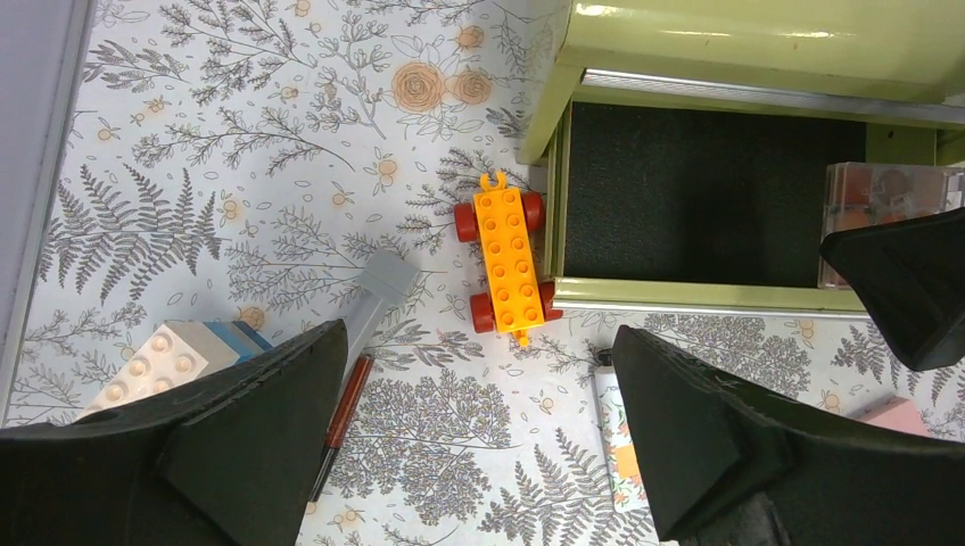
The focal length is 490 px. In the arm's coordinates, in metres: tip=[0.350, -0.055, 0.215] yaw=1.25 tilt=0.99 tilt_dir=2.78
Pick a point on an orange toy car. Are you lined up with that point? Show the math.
Orange toy car: pixel (513, 309)
Spot straight below the gripper: (466, 338)
Error right in the image ≈ 0.031 m
Error up in the image ≈ 0.019 m
Image right, in the arm's axes = (cos(yaw), sin(yaw)) = (cos(1.25), sin(1.25)) = (0.315, 0.949)
Image up, in the arm's axes = (-sin(yaw), cos(yaw)) = (-0.949, 0.315)
Move = error right × image right + error up × image up = 0.031 × (0.315, 0.949) + 0.019 × (-0.949, 0.315) = (-0.008, 0.035) m
Target = tip + move = (0.350, -0.055) + (-0.008, 0.035) = (0.342, -0.020) m
Length of the move = √((-0.008)² + 0.035²) = 0.036 m
Lined up (within 0.02 m)? 0.036 ≥ 0.02, so no
